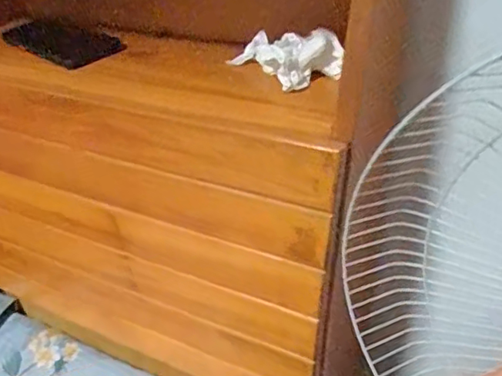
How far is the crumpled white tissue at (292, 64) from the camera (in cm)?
53.2
